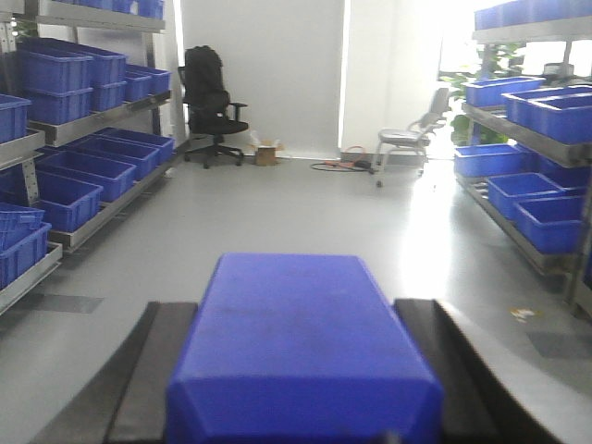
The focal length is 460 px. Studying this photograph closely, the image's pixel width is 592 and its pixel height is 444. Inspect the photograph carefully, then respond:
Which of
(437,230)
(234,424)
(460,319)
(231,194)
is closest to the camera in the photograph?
(234,424)

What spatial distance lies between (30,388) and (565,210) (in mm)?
2487

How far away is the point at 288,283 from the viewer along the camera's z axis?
0.104 meters

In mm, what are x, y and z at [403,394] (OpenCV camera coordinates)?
(16, 29, 71)

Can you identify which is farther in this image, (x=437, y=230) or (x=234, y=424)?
(x=437, y=230)

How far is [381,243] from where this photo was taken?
106.08 inches

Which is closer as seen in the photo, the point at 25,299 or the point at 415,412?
the point at 415,412

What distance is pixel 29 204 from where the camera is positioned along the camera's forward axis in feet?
6.687

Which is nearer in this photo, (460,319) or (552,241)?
(460,319)

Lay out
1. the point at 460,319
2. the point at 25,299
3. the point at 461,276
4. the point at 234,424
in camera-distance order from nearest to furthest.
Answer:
the point at 234,424 < the point at 460,319 < the point at 25,299 < the point at 461,276

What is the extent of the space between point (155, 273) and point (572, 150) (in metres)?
1.970

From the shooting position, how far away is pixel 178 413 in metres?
0.070

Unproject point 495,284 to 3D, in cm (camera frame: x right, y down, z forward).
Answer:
(96.9, 37.5, 225.1)

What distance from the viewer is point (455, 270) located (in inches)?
93.91

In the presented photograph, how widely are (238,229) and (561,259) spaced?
67.83 inches

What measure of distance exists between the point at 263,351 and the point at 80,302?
2.166 meters

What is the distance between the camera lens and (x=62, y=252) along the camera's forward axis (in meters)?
2.198

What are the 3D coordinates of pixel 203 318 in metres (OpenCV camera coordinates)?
(-0.018, 0.022, 0.090)

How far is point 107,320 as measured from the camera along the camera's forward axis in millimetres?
1887

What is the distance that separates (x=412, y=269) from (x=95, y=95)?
187.7 cm

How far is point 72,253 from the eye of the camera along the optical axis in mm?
2465

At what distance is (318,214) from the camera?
10.337ft

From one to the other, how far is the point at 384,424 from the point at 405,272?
7.765 ft
